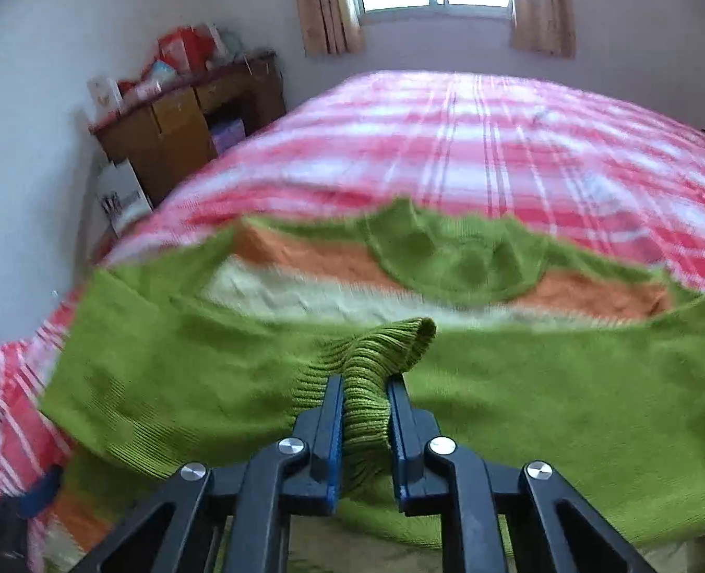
What's the distance to the spot at (398, 425) from the camera position?
=> 85 mm
What's the distance to the spot at (121, 485) from the camera position?
=> 115 mm
What's the distance to the spot at (622, 215) from the camera position?
=> 228 mm
What's the distance to the spot at (498, 89) from the camera position?
=> 673 mm
